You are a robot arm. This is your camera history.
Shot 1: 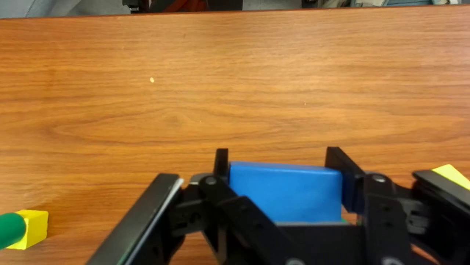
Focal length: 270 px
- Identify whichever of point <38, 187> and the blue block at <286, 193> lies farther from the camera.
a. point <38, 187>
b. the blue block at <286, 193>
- a
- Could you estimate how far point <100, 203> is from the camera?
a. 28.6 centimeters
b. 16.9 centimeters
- a
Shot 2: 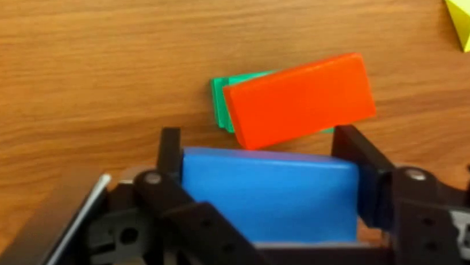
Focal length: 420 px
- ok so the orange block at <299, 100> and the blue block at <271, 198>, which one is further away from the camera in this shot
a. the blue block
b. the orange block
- b
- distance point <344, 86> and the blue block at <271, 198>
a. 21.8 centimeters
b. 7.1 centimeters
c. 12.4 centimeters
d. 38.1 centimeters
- b
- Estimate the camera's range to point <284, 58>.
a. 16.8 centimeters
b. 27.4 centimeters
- b
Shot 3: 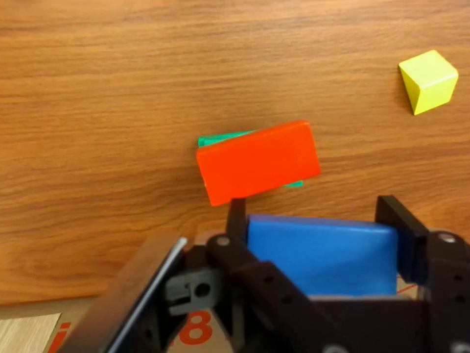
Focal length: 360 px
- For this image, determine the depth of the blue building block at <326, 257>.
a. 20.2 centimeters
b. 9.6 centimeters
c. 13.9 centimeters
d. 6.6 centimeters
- c
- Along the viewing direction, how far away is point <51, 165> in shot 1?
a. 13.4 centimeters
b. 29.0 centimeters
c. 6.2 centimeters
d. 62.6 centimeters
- b
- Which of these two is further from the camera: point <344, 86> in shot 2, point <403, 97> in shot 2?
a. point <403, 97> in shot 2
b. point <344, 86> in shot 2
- a
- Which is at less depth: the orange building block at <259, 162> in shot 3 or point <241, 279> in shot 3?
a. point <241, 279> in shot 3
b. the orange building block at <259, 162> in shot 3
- a
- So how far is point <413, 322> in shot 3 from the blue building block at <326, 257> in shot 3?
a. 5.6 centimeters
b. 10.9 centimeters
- a
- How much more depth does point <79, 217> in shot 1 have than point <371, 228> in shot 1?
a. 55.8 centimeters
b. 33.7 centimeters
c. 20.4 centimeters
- c
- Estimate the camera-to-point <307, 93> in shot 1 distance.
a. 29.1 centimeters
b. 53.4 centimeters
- a
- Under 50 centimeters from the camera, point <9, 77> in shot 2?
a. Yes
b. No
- a
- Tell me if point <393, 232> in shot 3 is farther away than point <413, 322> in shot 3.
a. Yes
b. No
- a
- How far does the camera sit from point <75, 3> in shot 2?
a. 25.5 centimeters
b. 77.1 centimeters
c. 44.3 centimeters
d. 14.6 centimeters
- a
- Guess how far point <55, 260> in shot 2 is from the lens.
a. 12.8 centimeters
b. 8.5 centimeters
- b
